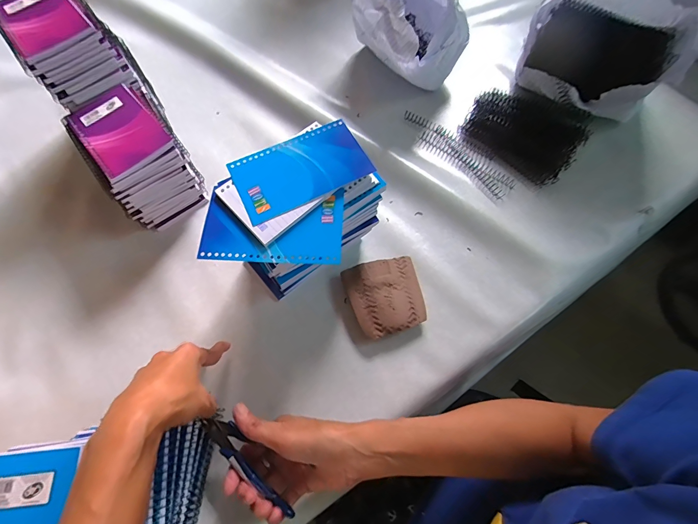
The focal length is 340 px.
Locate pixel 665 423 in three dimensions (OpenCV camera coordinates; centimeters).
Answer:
(23.1, 11.7, 25.0)

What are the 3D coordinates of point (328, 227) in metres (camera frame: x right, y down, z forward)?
(-0.019, -0.033, 0.321)

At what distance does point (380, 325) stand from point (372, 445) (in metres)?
0.127

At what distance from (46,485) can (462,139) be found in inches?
22.82

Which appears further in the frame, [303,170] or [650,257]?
[650,257]

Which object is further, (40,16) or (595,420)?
(40,16)

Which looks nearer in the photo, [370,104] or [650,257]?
[370,104]

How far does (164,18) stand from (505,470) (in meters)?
0.912

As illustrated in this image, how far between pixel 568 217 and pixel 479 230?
12.2cm

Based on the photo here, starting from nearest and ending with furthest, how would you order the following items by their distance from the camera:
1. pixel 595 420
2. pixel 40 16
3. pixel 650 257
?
pixel 595 420 < pixel 40 16 < pixel 650 257

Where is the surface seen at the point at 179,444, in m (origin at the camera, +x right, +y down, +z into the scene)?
(-0.157, 0.169, 0.318)

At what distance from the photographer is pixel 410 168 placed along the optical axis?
50.4 cm

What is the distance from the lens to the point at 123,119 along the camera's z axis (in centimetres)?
41.5

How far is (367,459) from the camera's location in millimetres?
310

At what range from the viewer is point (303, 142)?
0.355 meters

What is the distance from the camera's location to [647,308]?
1.286 metres

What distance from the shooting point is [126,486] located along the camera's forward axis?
0.212 m

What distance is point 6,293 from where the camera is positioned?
1.491 feet

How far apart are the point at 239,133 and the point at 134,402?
1.425ft

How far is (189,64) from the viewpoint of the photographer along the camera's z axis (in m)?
0.615

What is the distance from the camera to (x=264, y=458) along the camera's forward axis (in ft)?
1.137

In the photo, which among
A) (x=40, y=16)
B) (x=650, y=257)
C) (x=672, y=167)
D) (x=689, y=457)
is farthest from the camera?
(x=650, y=257)

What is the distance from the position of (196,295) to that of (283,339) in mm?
132
